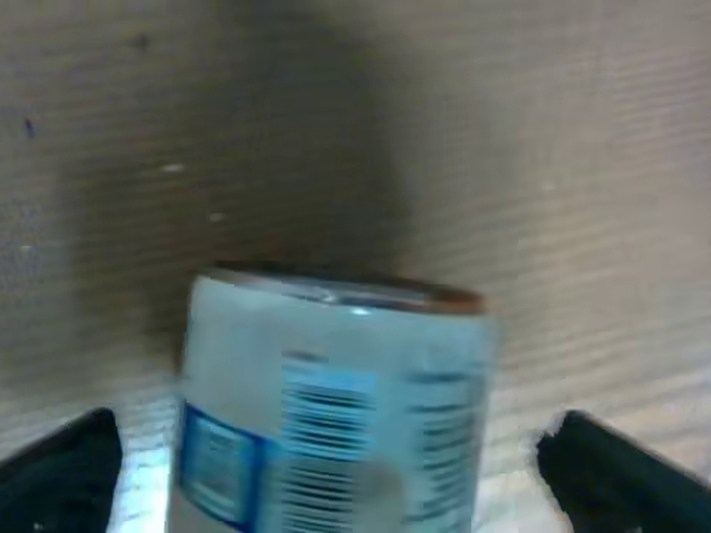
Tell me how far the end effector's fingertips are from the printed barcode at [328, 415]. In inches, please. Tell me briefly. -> 0.8 inches away.
